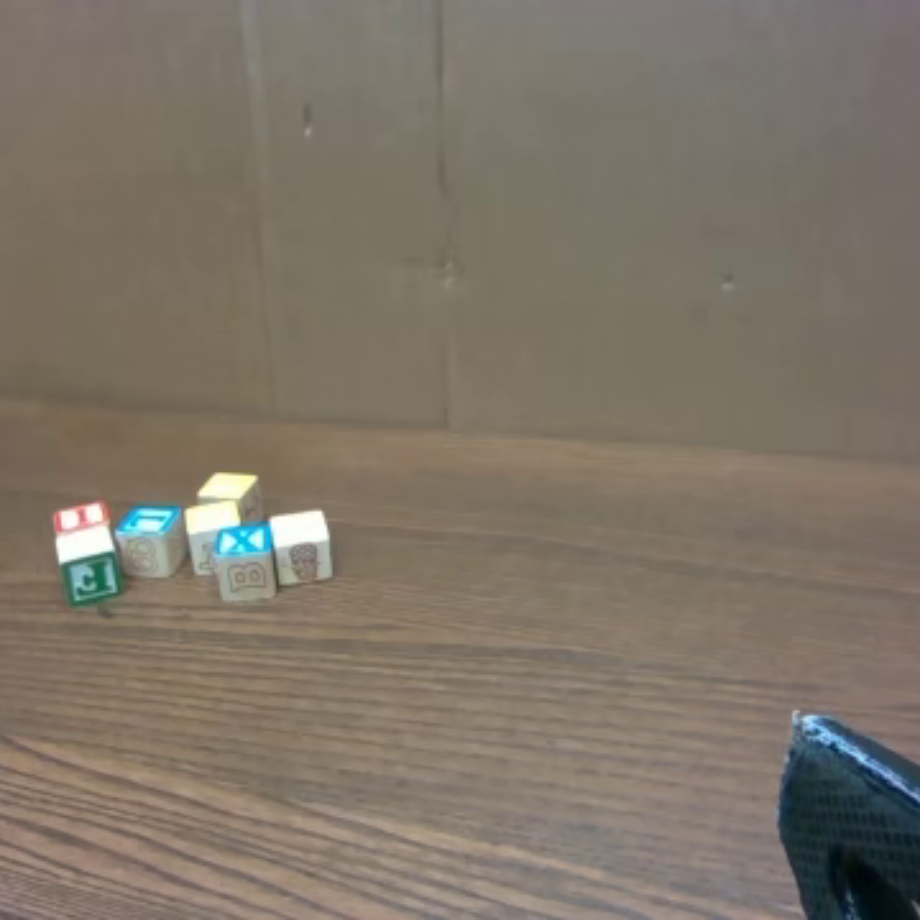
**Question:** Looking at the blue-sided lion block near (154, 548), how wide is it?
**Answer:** 4.0 centimetres

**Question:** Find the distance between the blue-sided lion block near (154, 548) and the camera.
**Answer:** 47.4 centimetres

